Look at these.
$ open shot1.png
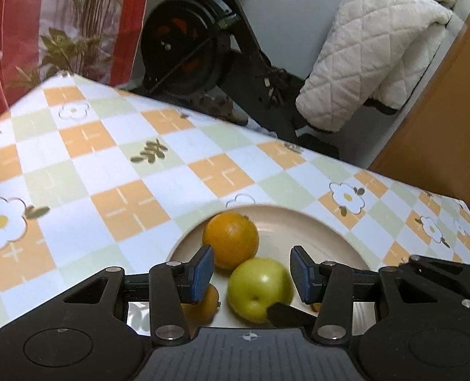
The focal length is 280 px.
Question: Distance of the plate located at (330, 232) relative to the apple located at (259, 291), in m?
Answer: 0.118 m

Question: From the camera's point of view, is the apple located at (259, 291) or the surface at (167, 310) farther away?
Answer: the apple located at (259, 291)

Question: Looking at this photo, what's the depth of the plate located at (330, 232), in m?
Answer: 0.252 m

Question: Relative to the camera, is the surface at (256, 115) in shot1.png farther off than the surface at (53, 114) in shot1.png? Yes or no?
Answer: yes

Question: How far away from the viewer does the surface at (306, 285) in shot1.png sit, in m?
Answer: 0.106 m

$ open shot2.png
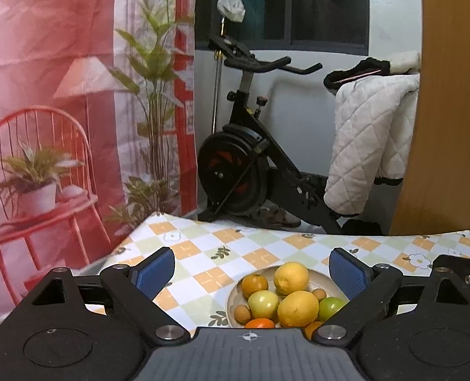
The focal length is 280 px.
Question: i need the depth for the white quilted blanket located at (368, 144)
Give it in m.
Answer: 0.822 m

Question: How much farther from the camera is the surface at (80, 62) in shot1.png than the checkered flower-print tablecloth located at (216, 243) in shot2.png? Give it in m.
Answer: 0.093 m

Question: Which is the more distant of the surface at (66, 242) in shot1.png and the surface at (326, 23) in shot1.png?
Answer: the surface at (326, 23) in shot1.png

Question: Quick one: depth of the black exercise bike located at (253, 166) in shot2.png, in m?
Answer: 1.356 m

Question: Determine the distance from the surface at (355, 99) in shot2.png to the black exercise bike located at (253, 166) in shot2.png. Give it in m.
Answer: 0.626 m

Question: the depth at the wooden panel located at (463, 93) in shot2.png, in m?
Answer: 0.498 m

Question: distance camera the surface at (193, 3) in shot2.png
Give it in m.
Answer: 0.954 m

